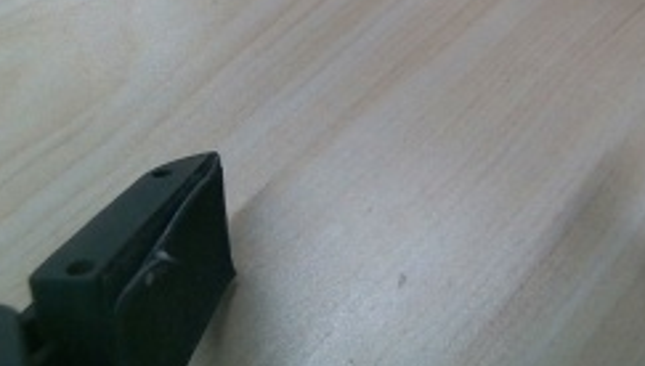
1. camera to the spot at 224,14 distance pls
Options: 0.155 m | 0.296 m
0.155 m
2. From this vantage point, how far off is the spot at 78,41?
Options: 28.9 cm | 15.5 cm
15.5 cm
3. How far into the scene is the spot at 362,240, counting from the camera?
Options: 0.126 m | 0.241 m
0.126 m
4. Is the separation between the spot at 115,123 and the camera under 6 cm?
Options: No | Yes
No
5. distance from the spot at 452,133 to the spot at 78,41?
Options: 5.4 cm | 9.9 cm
9.9 cm
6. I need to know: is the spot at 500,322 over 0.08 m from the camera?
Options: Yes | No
Yes
